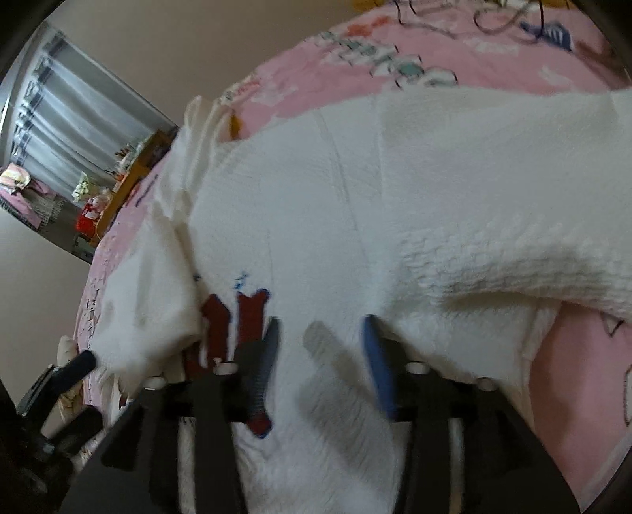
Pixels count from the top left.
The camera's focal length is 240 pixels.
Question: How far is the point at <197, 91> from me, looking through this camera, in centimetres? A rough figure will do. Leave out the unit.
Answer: 101

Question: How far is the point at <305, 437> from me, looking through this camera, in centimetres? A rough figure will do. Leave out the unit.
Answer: 11

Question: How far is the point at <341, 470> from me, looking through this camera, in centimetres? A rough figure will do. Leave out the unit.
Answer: 9

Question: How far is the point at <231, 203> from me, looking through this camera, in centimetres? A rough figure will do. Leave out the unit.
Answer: 23

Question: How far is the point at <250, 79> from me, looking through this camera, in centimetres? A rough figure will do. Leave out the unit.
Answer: 50

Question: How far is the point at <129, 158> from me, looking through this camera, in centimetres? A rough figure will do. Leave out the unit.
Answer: 130

